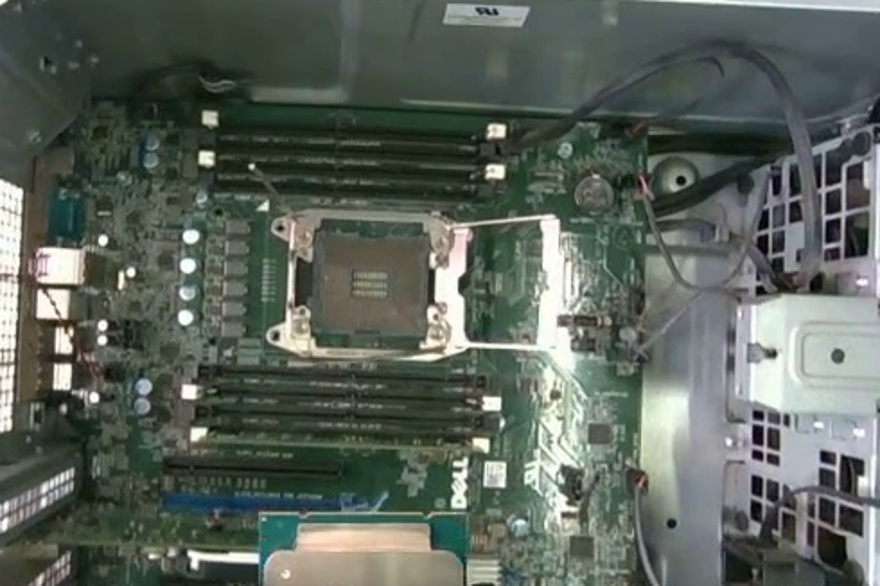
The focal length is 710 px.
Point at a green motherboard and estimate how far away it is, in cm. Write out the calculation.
Location: (295, 358)
Endpoints: (92, 394), (640, 400)
Apparent size = √((640 − 92)² + (400 − 394)²) = 548 px
True size ≈ 28.1 cm
Depth = focal length × true size / apparent size = 710 × 28.1 / 548 = 36.4 cm
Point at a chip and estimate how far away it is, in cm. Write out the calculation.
Location: (370, 279)
Endpoints: (314, 282), (429, 287)
Apparent size = √((429 − 314)² + (287 − 282)²) = 115 px
True size ≈ 5.9 cm
Depth = focal length × true size / apparent size = 710 × 5.9 / 115 = 36.4 cm
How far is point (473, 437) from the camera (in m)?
0.353
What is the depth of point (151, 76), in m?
0.338
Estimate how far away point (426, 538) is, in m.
0.151
